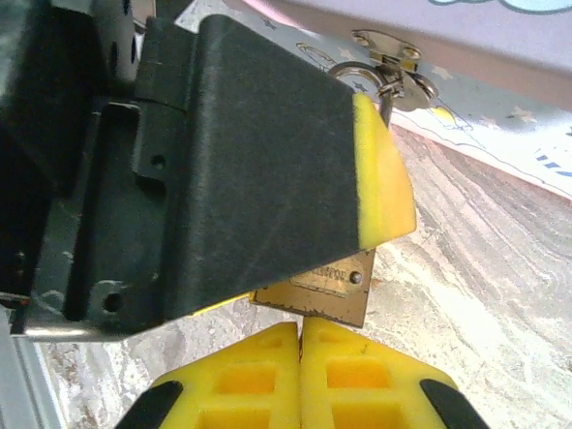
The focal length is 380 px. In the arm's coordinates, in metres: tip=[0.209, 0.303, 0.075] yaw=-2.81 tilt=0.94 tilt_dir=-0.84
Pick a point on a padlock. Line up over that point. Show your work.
Padlock: at (321, 293)
Going straight down, the gripper lands at: (301, 340)
Gap right in the image ≈ 0.007 m
Gap up in the image ≈ 0.010 m
Image right, in the arm's axes = (cos(yaw), sin(yaw)) = (cos(-2.81), sin(-2.81)) = (-0.946, -0.326)
Image up, in the arm's axes = (-sin(yaw), cos(yaw)) = (0.326, -0.946)
Move = gap right × image right + gap up × image up = 0.007 × (-0.946, -0.326) + 0.010 × (0.326, -0.946) = (-0.003, -0.012) m
Goal = tip + move = (0.209, 0.303) + (-0.003, -0.012) = (0.206, 0.291) m
Length of the move = √((-0.003)² + (-0.012)²) = 0.012 m
Lined up already (within 0.02 m)? 0.012 < 0.02, so yes
